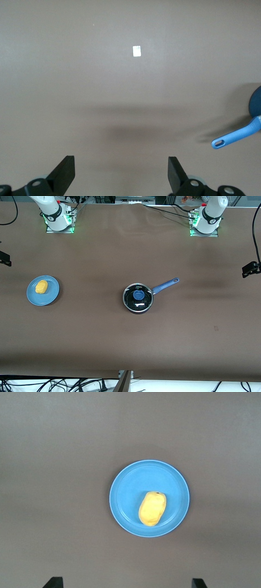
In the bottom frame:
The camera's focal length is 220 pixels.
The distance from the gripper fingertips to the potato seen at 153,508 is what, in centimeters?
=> 35.9 cm
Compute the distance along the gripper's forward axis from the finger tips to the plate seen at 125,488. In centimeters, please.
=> 39.4 cm
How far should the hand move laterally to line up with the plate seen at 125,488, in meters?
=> left by 0.032 m
